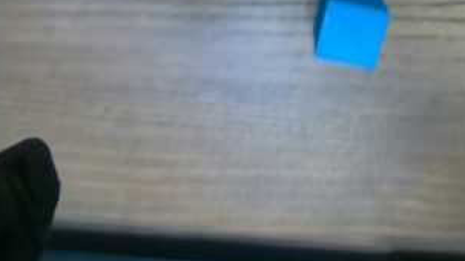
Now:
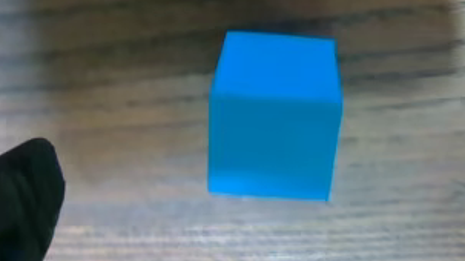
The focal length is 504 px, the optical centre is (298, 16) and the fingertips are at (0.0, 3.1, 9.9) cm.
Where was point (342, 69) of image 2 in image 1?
[383, 11]
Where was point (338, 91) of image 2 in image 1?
[386, 16]
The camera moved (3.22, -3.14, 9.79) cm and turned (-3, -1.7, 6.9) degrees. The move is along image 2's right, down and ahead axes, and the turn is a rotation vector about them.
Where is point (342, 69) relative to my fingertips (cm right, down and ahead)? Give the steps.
In image 1: (383, 11)
Lens distortion: small
Corrected for the turn = (383, 11) rotated by (3, 1.7, -6.9) degrees = (396, -27)
Disparity in y = -27 - 69 = -96 px
Pixels from centre = -27 - 16 = -43 px
Depth = (focal length * move down - pixels from centre * move ahead) / disparity = (504 * (-3.14) - (-43) * 9.79) / (-96) = (-1582.56 - (-420.97)) / (-96) = -1161.59 / (-96) = 12.1 cm
Right of the camera = (x - centre x) * depth / focal length = (342 - 298) * 12.1 / 504 = 1.1 cm
Down from the camera = (y - centre y) * depth / focal length = (69 - 16) * 12.1 / 504 = 1.3 cm
From the fingertips = (right, down, depth) - fingertips = (1.1, 1.3, 12.1) - (0.0, 3.1, 9.9) = (1.1, -1.8, 2.2) cm
Between the fingers? no
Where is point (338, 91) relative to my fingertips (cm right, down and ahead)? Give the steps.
In image 1: (386, 16)
Lens distortion: small
Corrected for the turn = (386, 16) rotated by (3, 1.7, -6.9) degrees = (399, -22)
Disparity in y = -22 - 91 = -113 px
Pixels from centre = -22 - 16 = -38 px
Depth = (focal length * move down - pixels from centre * move ahead) / disparity = (504 * (-3.14) - (-38) * 9.79) / (-113) = (-1582.56 - (-372.02)) / (-113) = -1210.54 / (-113) = 10.7 cm
Right of the camera = (x - centre x) * depth / focal length = (338 - 298) * 10.7 / 504 = 0.8 cm
Down from the camera = (y - centre y) * depth / focal length = (91 - 16) * 10.7 / 504 = 1.6 cm
From the fingertips = (right, down, depth) - fingertips = (0.8, 1.6, 10.7) - (0.0, 3.1, 9.9) = (0.8, -1.5, 0.8) cm
Between the fingers? maybe
